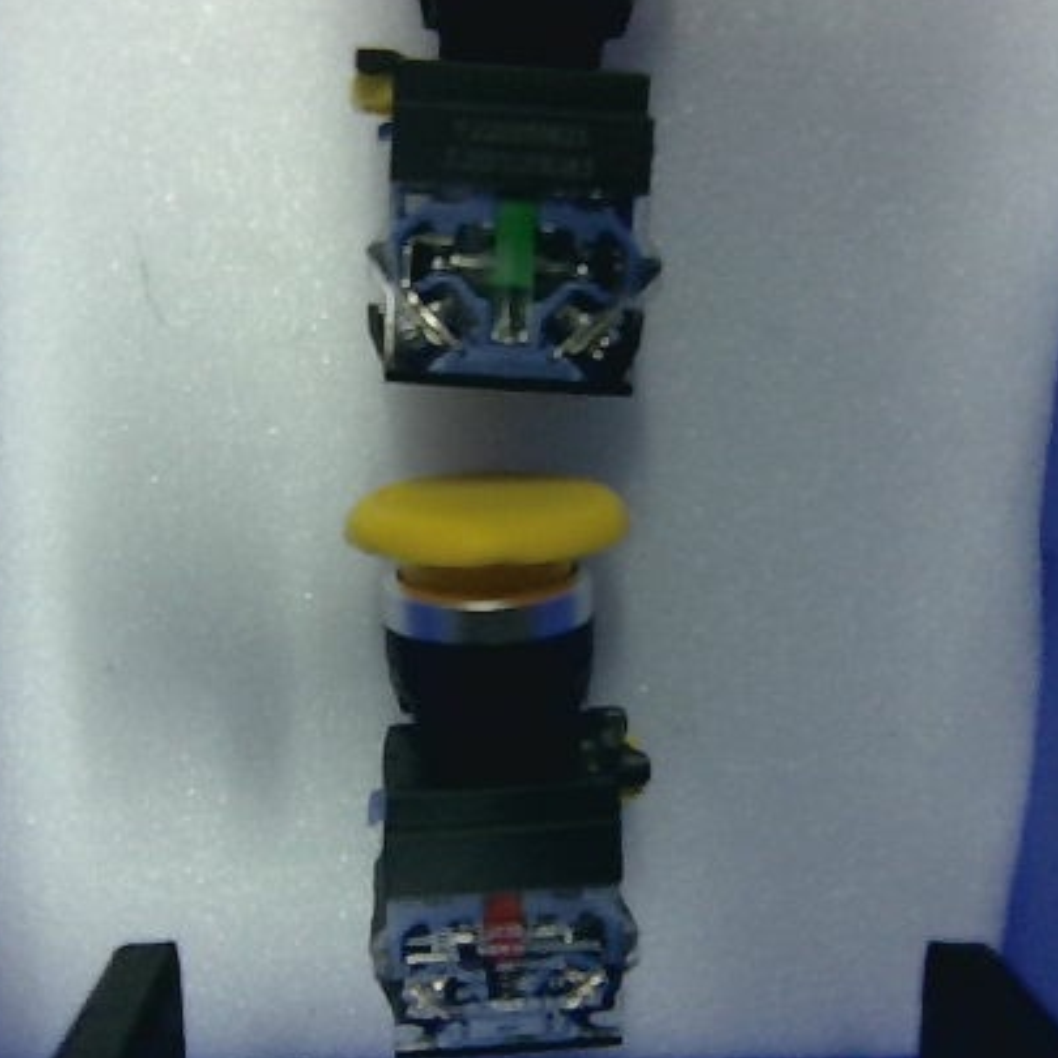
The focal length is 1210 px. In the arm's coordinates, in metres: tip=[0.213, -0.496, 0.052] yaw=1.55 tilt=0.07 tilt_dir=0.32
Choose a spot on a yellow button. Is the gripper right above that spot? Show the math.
Yellow button: pixel (448, 521)
Where the gripper would land: (556, 931)
Gap right in the picture ≈ -0.015 m
Gap up in the picture ≈ 0.058 m
Picture right, in the arm's axes = (cos(yaw), sin(yaw)) = (cos(1.55), sin(1.55)) = (0.021, 1.000)
Picture up, in the arm's axes = (-sin(yaw), cos(yaw)) = (-1.000, 0.021)
Move = gap right · picture right + gap up · picture up = -0.015 · (0.021, 1.000) + 0.058 · (-1.000, 0.021) = (-0.058, -0.014) m
New position = tip + move = (0.213, -0.496) + (-0.058, -0.014) = (0.155, -0.510) m
Length of the move = √((-0.058)² + (-0.014)²) = 0.060 m
Lined up (within 0.02 m)? 0.060 ≥ 0.02, so no
